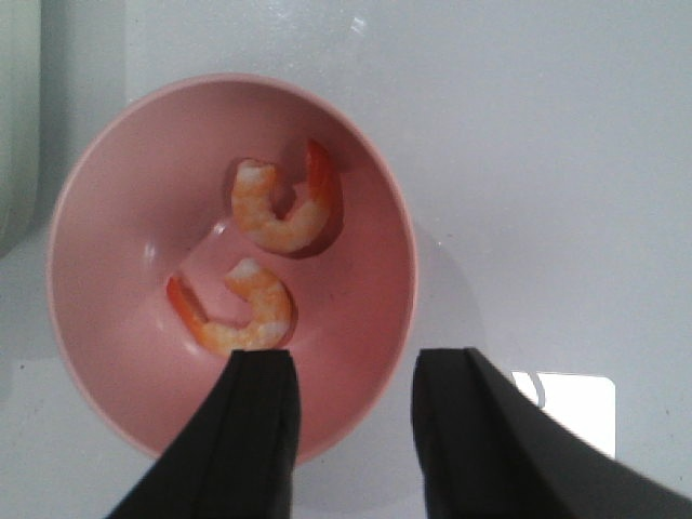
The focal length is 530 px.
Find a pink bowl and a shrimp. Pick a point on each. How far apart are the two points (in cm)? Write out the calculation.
Pink bowl: pixel (143, 213), depth ≈ 22.1 cm
Shrimp: pixel (249, 280), depth ≈ 23.2 cm
Difference in the image plane ≈ 5.0 cm
Depth difference = 23.2 − 22.1 = 1.1 cm
Total distance = √(difference in the image plane² + depth difference²) = √(5.0² + 1.1²) = 5.1 cm
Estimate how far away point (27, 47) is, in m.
0.223
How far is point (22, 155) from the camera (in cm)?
22.1
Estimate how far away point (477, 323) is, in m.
0.229
